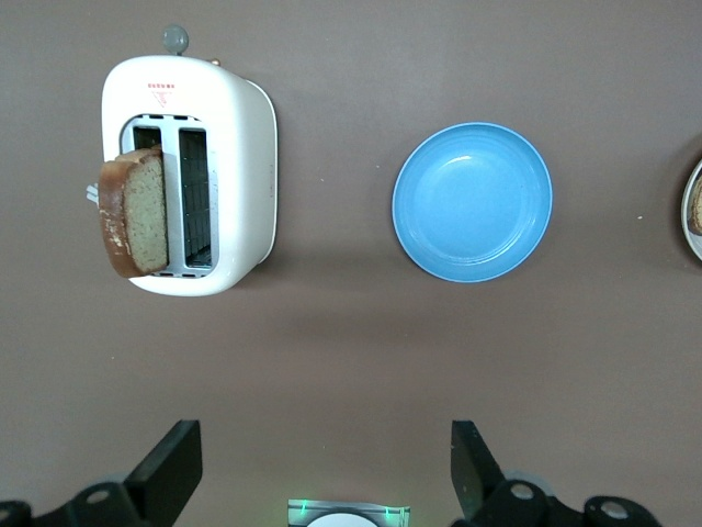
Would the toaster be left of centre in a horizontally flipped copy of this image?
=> no
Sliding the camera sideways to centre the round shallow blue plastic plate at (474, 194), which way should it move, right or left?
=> right
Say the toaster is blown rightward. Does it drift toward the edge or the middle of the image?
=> the middle
